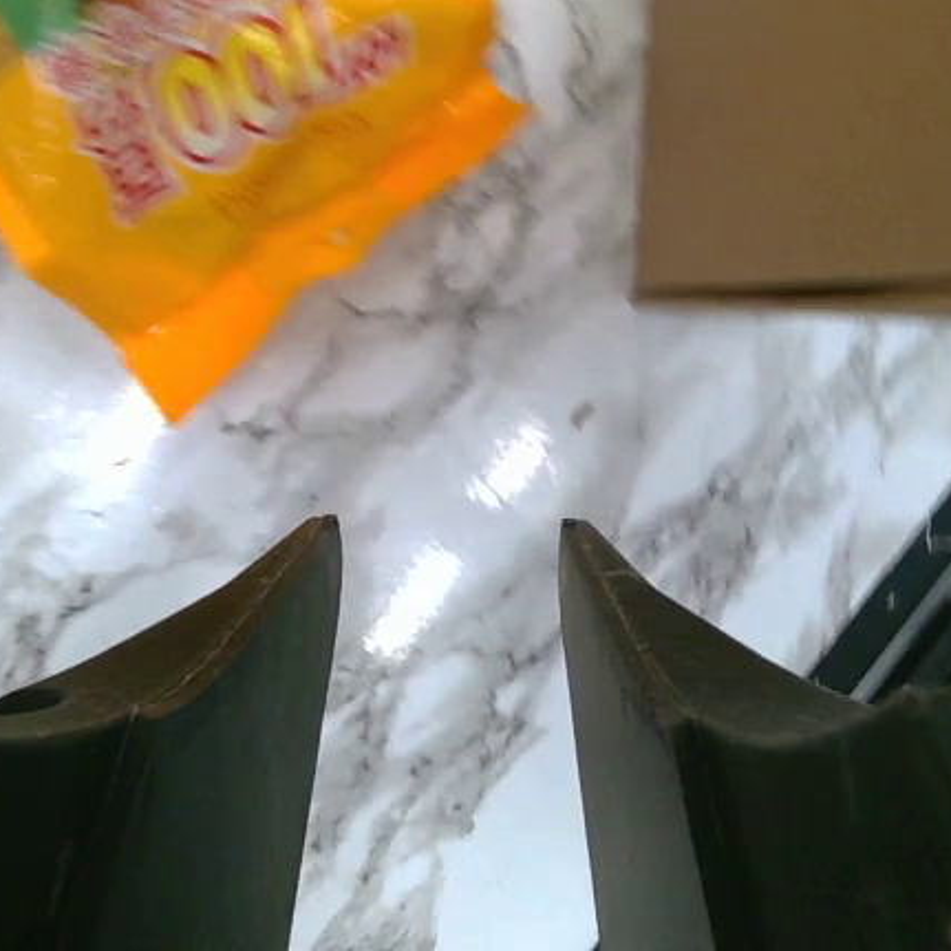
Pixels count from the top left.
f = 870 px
**Question:** If I push the packet at pixel (197, 91) from its left side, will it move away from the centre or toward the centre of the photo?
**Answer:** toward the centre

**Question:** Would the NumPy slice img[:, img.shape[1] // 2:] include the part of the box at pixel (912, 91)?
**Answer:** yes

**Question:** Where would you grab the packet at pixel (197, 91), its left or right side, to pull it in toward the middle of the image?
**Answer:** right

